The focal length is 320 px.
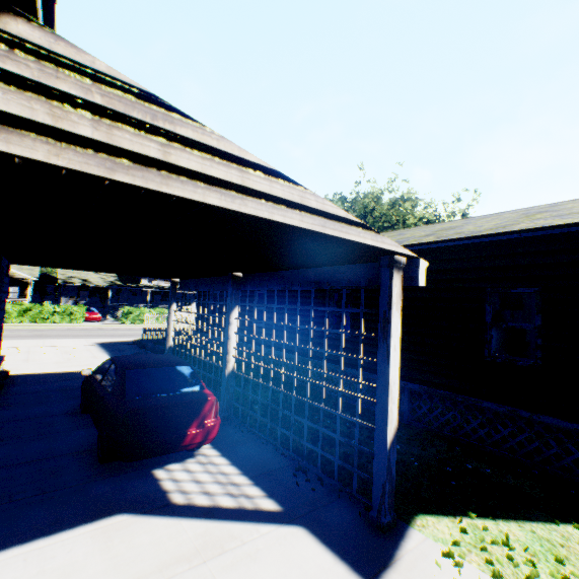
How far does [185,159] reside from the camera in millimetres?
2584

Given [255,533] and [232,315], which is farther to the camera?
[232,315]

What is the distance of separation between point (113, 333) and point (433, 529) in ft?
90.1

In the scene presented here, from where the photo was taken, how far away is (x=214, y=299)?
21303 millimetres

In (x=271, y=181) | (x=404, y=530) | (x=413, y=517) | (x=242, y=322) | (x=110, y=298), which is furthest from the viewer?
(x=110, y=298)

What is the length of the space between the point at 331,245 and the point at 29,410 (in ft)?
29.1

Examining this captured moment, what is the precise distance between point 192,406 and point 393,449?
3510mm

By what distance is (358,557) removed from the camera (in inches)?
152

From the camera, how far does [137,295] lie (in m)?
52.1

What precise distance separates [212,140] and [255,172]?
450mm

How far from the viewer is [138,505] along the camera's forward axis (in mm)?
4696

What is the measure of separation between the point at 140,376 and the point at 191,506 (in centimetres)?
254

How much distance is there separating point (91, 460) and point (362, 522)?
4.72 m

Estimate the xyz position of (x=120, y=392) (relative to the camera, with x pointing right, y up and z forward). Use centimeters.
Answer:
(-298, -182, 587)

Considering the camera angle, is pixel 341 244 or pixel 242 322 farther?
pixel 242 322

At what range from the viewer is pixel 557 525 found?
15.0 ft

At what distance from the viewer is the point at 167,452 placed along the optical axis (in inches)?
222

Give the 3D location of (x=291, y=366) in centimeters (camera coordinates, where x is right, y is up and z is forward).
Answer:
(10, -294, 1254)

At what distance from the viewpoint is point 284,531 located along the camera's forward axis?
13.9 ft

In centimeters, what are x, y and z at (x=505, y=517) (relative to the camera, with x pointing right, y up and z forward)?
(318, -334, 470)

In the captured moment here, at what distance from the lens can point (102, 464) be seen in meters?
5.79

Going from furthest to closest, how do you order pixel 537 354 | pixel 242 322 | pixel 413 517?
1. pixel 242 322
2. pixel 537 354
3. pixel 413 517

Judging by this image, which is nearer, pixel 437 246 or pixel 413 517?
pixel 413 517
